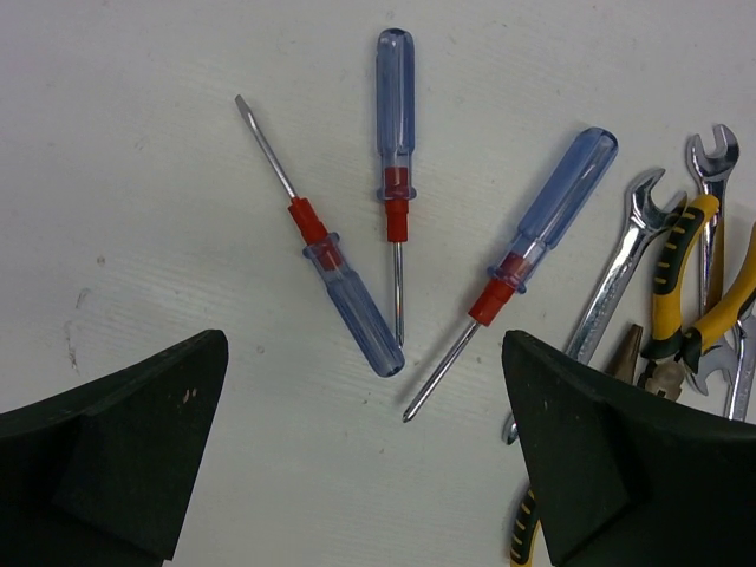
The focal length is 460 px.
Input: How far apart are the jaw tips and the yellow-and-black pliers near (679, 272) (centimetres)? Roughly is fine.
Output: 20 cm
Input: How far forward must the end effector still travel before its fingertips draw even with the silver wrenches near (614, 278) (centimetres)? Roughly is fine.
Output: 9 cm
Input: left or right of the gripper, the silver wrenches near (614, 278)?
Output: right
